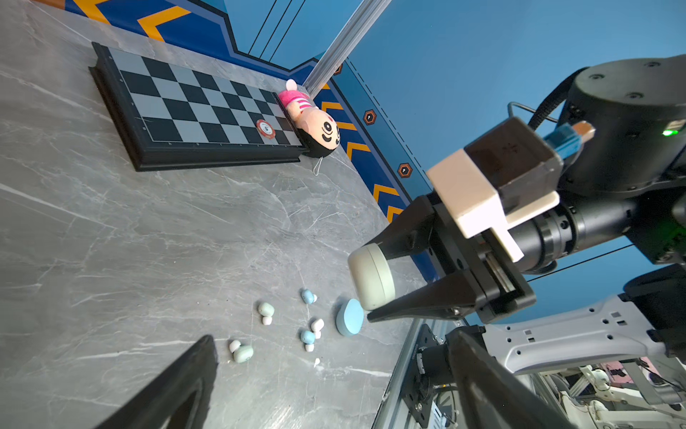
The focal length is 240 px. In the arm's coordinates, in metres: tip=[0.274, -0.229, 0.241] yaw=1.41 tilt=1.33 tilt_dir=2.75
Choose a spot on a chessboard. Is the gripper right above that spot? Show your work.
Chessboard: pixel (191, 119)
Spot straight below the gripper: (159, 413)
Offset right in the image: about -0.108 m, ignoring height (the point only appears right of the landing spot because of the viewpoint)
Offset up in the image: about 0.305 m
Image right, in the arm's axes = (cos(yaw), sin(yaw)) = (cos(1.41), sin(1.41)) = (0.160, 0.987)
Image up, in the arm's axes = (-sin(yaw), cos(yaw)) = (-0.987, 0.160)
Move = offset right * image right + offset up * image up = -0.108 * (0.160, 0.987) + 0.305 * (-0.987, 0.160) = (-0.318, -0.058) m
Target = tip + move = (0.274, -0.229) + (-0.318, -0.058) = (-0.044, -0.287) m
Distance to move = sqrt((-0.318)^2 + (-0.058)^2) = 0.323 m
Lined up (within 0.02 m)? 0.323 >= 0.02, so no
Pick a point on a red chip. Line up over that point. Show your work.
Red chip: pixel (263, 126)
Spot straight below the gripper: (159, 413)
Offset right in the image: about -0.015 m, ignoring height (the point only appears right of the landing spot because of the viewpoint)
Offset up in the image: about 0.400 m
Image right, in the arm's axes = (cos(yaw), sin(yaw)) = (cos(1.41), sin(1.41)) = (0.160, 0.987)
Image up, in the arm's axes = (-sin(yaw), cos(yaw)) = (-0.987, 0.160)
Move = offset right * image right + offset up * image up = -0.015 * (0.160, 0.987) + 0.400 * (-0.987, 0.160) = (-0.397, 0.049) m
Target = tip + move = (0.274, -0.229) + (-0.397, 0.049) = (-0.123, -0.180) m
Distance to move = sqrt((-0.397)^2 + 0.049^2) = 0.400 m
Lined up before moving (within 0.02 m)? 0.400 >= 0.02, so no
